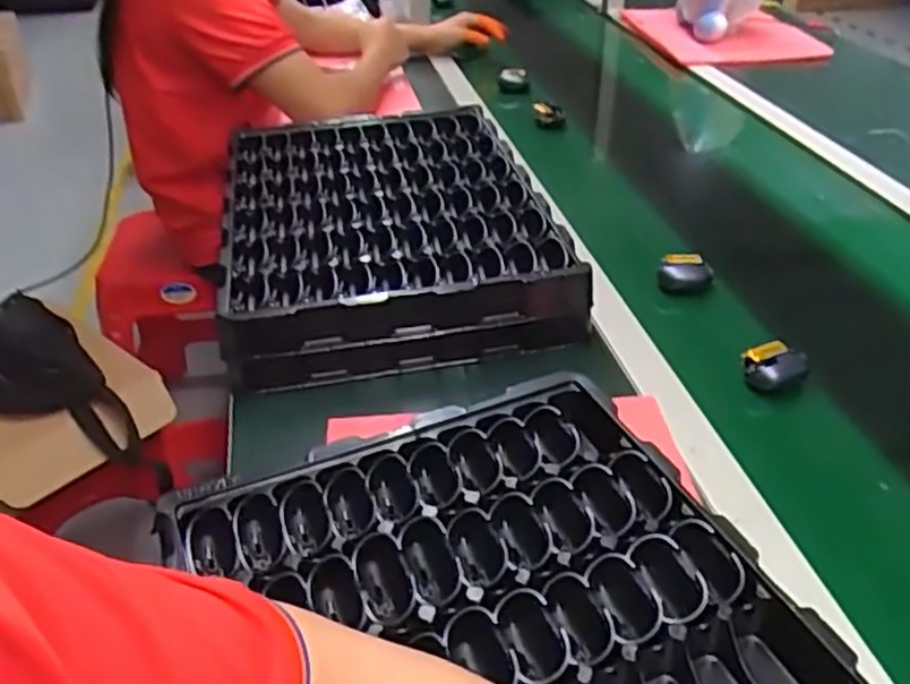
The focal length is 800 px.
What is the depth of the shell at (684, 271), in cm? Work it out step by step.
Edges: (656, 273), (713, 273)
Physical size ≈ 5.8 cm
Apparent size = 713 - 656 = 57 px
Depth = focal length · physical size / apparent size = 800 · 5.8 / 57 = 81.4 cm
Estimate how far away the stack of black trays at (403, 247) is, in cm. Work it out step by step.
Edges: (218, 292), (592, 292)
Physical size ≈ 39.0 cm
Apparent size = 592 - 218 = 374 px
Depth = focal length · physical size / apparent size = 800 · 39.0 / 374 = 83.4 cm
